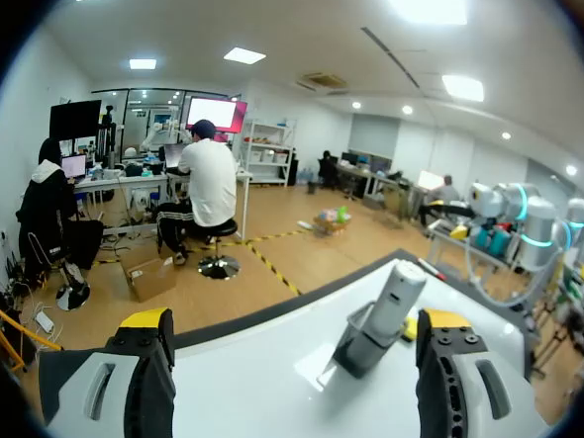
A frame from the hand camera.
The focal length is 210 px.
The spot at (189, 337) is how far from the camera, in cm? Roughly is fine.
28 cm.
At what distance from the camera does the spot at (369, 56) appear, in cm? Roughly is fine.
215 cm.
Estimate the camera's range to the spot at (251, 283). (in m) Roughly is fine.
1.60 m.
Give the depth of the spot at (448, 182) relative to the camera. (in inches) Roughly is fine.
121 in.
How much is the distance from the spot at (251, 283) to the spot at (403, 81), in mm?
3701 mm.
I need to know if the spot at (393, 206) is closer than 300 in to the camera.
Yes.
